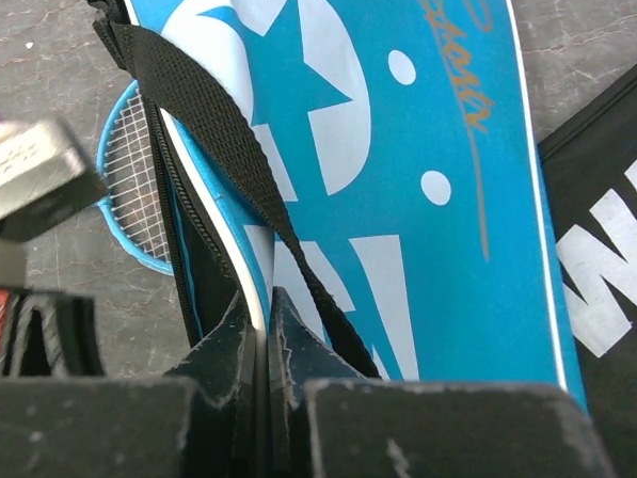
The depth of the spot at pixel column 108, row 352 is 0.314 meters.
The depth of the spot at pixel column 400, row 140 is 0.199 meters.
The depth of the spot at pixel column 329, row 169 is 0.181 meters.
